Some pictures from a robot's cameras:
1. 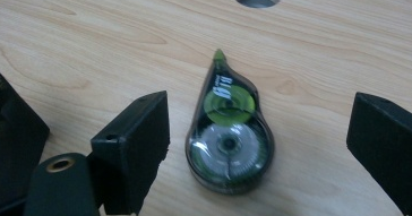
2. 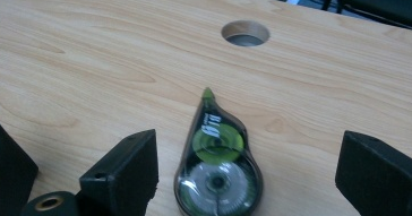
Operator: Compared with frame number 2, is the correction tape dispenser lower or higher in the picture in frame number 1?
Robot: higher
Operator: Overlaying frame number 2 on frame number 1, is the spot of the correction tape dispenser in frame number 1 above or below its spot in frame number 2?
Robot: above
